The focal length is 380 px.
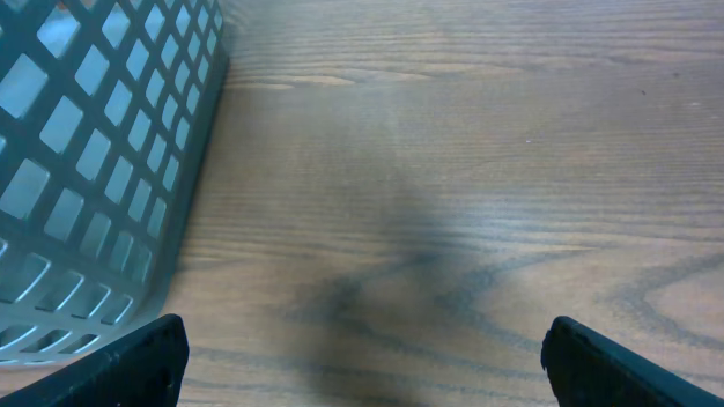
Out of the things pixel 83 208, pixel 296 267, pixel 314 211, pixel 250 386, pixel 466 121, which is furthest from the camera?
pixel 466 121

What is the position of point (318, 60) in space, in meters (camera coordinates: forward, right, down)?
(0.386, -0.045, -0.147)

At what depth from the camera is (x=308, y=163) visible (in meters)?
0.322

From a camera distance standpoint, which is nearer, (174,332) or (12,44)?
(174,332)

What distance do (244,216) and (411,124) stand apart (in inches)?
6.38

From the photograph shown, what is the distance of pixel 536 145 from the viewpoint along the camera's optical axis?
12.13 inches

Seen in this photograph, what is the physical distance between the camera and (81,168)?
0.591 ft

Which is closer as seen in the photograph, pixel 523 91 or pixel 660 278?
pixel 660 278

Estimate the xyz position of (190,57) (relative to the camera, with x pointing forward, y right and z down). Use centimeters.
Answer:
(29.0, -13.3, -11.3)

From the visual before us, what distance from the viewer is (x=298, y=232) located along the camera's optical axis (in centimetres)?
29.0

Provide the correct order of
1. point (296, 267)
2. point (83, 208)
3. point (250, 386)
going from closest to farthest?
1. point (83, 208)
2. point (250, 386)
3. point (296, 267)

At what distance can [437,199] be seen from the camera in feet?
0.959

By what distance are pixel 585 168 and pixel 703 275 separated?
4.03 inches

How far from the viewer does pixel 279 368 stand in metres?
0.243

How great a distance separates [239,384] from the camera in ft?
0.791

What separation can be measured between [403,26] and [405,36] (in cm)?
1.8

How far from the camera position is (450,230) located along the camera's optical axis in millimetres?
278

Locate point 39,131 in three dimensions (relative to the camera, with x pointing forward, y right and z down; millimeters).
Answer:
(156, -134, -30)

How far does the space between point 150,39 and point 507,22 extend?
1.093 feet

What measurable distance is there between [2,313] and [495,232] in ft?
0.890

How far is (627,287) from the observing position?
0.246 m

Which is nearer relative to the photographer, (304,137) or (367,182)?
(367,182)
